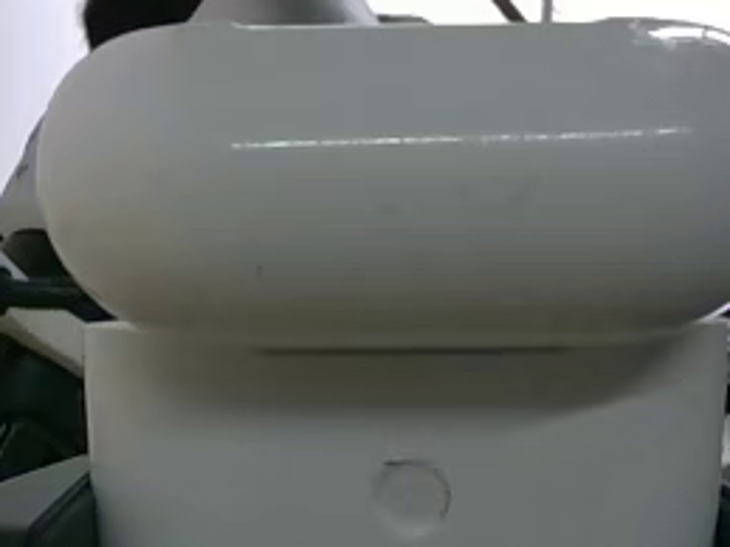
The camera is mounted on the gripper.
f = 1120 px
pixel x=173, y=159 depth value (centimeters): 7.4
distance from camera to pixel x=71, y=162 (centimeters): 7.6
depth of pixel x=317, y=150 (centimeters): 7.3
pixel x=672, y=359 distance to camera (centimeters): 8.4
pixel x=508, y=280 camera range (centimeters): 7.5
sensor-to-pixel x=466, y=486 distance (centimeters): 8.4
